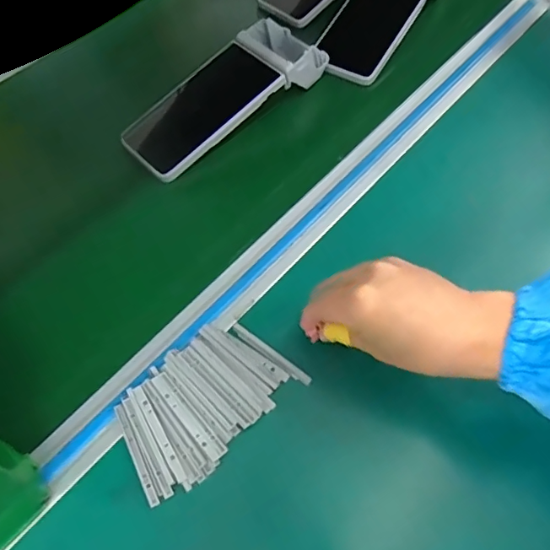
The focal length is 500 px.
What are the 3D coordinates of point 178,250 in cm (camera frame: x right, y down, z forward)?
(-10.9, -2.7, 56.9)

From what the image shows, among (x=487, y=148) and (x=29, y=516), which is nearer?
(x=29, y=516)

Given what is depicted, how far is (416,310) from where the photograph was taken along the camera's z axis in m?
0.30

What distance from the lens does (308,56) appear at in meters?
0.52

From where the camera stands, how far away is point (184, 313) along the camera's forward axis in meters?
0.42

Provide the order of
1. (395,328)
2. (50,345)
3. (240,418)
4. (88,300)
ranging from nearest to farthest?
(395,328) → (240,418) → (50,345) → (88,300)

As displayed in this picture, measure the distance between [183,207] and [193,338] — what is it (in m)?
0.24

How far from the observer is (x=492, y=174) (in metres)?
0.58

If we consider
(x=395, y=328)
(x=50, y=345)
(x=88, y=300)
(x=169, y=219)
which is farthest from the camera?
(x=169, y=219)

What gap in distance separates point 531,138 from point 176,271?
1.360 ft

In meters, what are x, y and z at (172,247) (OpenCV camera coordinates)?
(-0.116, -0.031, 0.569)

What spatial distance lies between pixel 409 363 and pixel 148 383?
18.5cm

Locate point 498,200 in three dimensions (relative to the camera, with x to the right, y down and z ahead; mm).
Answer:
(257, -86, 577)

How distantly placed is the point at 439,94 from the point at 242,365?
35.2 cm

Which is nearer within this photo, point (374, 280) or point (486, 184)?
point (374, 280)

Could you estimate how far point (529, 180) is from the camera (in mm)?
550

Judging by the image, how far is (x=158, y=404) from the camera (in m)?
0.36

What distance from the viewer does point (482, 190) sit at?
588mm

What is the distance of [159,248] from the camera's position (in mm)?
566

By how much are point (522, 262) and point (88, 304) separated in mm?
479

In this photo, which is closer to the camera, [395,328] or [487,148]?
[395,328]

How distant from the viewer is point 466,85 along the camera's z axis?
0.54 meters

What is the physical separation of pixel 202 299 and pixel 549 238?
385mm
